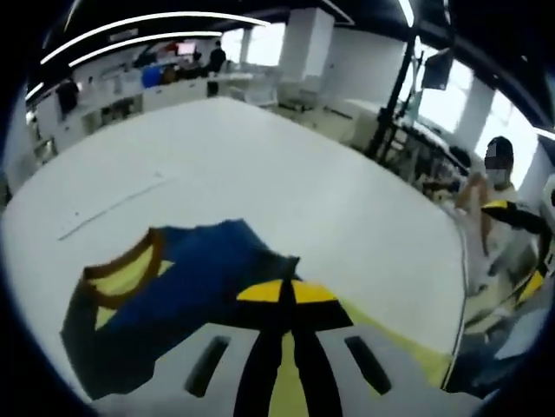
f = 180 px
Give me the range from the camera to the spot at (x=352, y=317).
Estimated at 6.6 in.
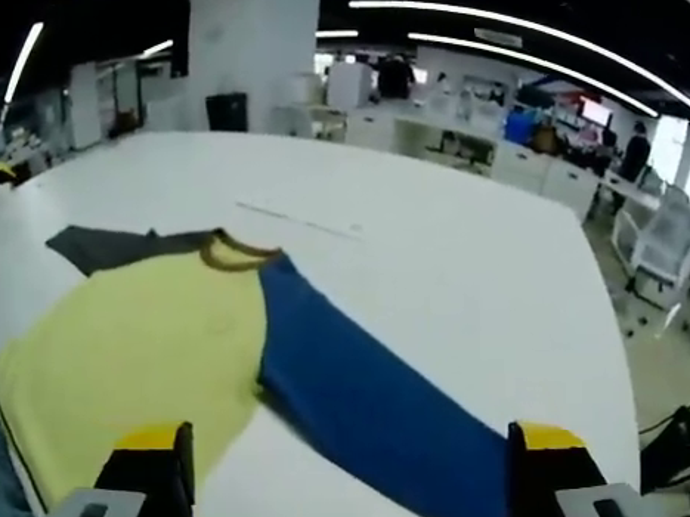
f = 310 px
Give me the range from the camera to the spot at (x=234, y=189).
Estimated at 26.9 in.
